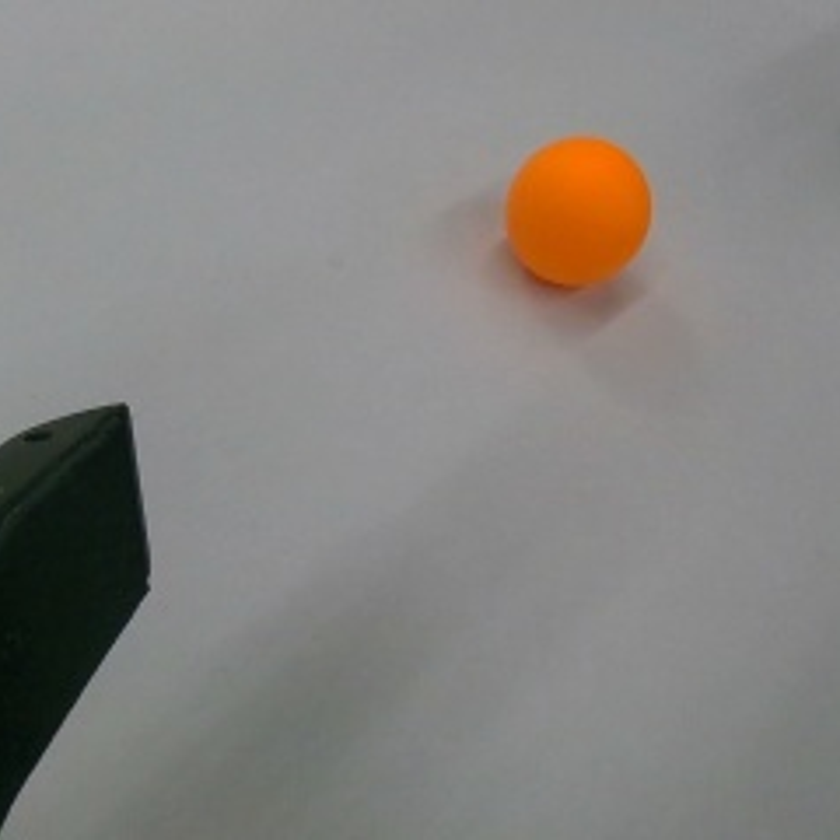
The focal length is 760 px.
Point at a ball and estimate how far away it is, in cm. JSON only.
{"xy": [579, 211], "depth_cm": 19.7}
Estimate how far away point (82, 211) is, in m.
0.206
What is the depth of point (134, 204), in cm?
21.1
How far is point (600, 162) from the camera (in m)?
0.199
